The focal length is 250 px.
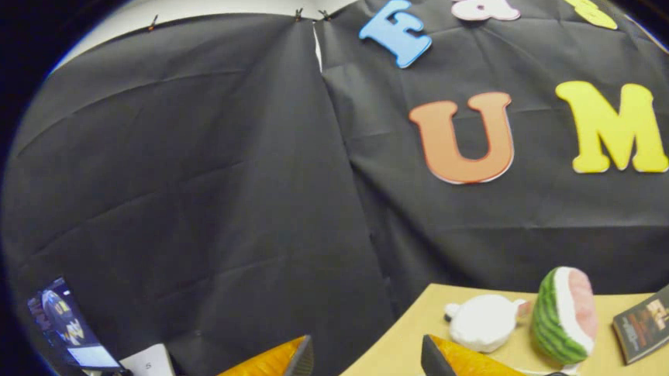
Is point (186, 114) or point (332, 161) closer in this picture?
point (186, 114)

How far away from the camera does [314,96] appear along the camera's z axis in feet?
3.067

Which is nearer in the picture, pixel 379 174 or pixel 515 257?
pixel 515 257

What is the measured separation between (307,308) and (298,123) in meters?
0.768

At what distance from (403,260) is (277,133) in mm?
710

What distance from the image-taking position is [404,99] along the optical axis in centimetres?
82.6

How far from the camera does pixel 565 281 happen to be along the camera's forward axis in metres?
0.308

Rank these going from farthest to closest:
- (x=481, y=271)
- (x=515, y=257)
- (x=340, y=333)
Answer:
(x=340, y=333) > (x=481, y=271) > (x=515, y=257)

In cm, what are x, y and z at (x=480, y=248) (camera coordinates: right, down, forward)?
(46.7, 21.1, 68.3)

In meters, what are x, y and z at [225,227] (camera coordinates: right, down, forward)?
(-0.353, 0.129, 0.737)

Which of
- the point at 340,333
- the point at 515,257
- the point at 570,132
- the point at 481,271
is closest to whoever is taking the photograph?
the point at 570,132

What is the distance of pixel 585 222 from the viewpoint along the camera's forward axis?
1.385 feet

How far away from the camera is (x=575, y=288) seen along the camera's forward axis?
0.893 feet

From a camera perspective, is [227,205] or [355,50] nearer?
[227,205]

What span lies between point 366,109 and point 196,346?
1166 mm

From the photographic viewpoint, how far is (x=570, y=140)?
0.446 metres

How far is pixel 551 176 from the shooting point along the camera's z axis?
0.505m

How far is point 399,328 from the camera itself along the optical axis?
57.2cm

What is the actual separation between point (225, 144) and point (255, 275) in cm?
50.3

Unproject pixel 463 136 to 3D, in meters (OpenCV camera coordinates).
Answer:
(0.391, -0.200, 0.698)

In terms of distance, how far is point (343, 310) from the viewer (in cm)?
85.3

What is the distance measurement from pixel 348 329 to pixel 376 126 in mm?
912

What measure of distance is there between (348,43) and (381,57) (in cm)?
20.4
